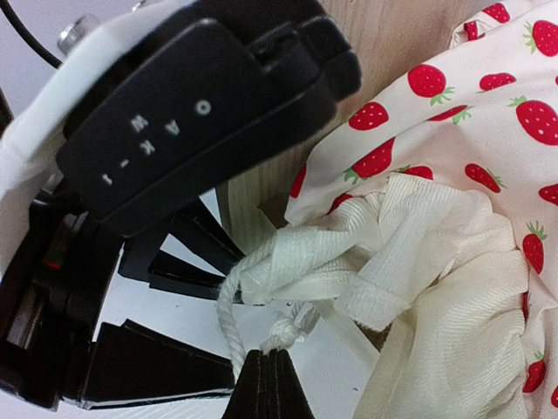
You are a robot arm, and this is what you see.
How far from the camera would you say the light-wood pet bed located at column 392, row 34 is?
Looking through the camera, the light-wood pet bed located at column 392, row 34 is about 0.100 m away.

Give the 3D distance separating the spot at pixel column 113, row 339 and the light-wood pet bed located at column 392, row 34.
In the real scene, the spot at pixel column 113, row 339 and the light-wood pet bed located at column 392, row 34 are separated by 0.142 m, point to point.

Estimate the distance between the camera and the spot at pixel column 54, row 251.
Judging by eye, the spot at pixel column 54, row 251 is 0.067 m from the camera.

